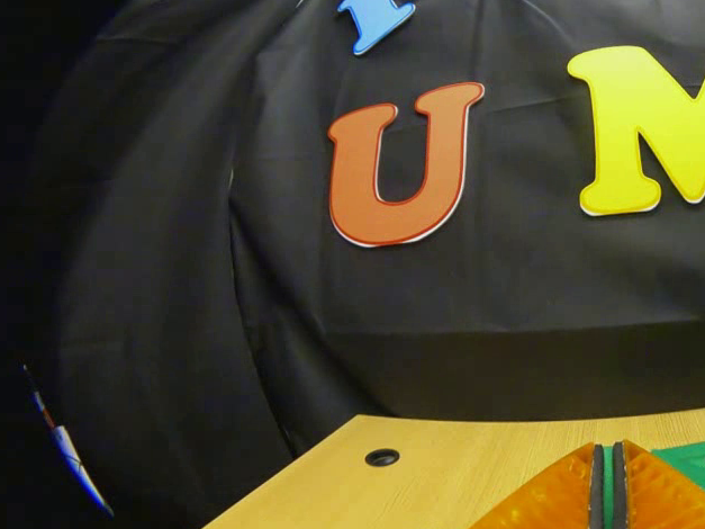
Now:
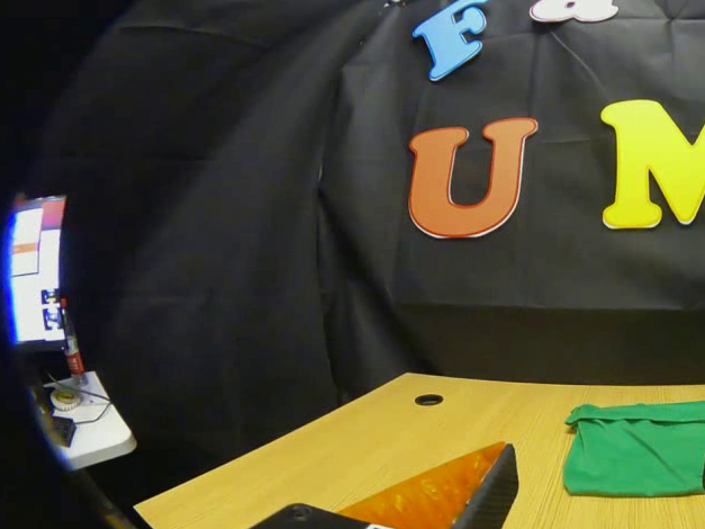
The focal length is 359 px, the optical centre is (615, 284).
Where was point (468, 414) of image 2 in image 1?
[431, 488]
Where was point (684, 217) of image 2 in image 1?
[691, 194]
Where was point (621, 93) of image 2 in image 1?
[592, 41]
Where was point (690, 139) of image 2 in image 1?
[691, 91]
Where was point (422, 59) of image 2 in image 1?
[346, 33]
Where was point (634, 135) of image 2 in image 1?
[615, 90]
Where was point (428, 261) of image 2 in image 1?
[359, 278]
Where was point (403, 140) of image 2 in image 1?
[321, 128]
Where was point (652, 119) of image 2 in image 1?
[637, 69]
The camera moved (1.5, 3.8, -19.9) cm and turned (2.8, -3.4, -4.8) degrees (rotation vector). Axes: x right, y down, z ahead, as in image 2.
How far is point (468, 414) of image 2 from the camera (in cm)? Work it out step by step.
In image 1: (431, 488)
Lens distortion: too large to triangulate
Depth ≈ 54.0 cm
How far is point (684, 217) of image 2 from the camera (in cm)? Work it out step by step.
In image 1: (691, 194)
Lens distortion: too large to triangulate
Depth ≈ 70.1 cm
